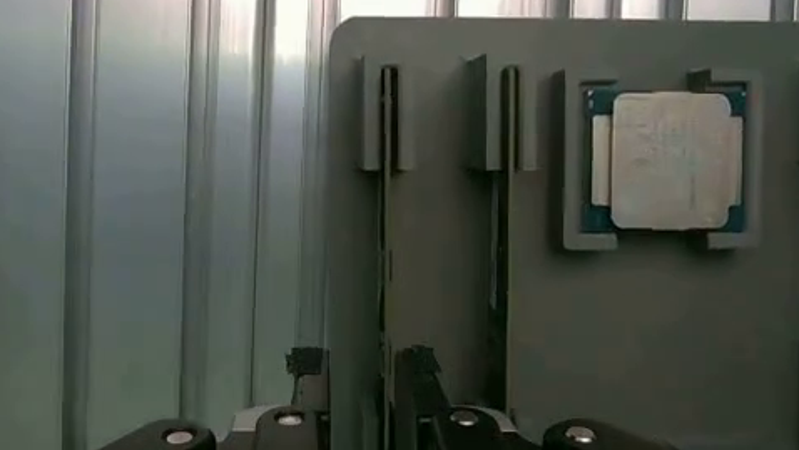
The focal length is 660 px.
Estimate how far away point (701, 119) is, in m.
0.20
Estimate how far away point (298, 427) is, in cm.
10.6
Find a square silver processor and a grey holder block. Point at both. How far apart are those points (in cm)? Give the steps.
Square silver processor: at (674, 139), depth ~ 20.4 cm
Grey holder block: at (570, 84), depth ~ 20.7 cm
Gap across the image ~ 3.6 cm
Depth gap = 20.7 - 20.4 = 0.3 cm
Distance = sqrt(gap across the image**2 + depth gap**2) = sqrt(3.6**2 + 0.3**2) = 3.6 cm
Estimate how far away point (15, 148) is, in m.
0.22
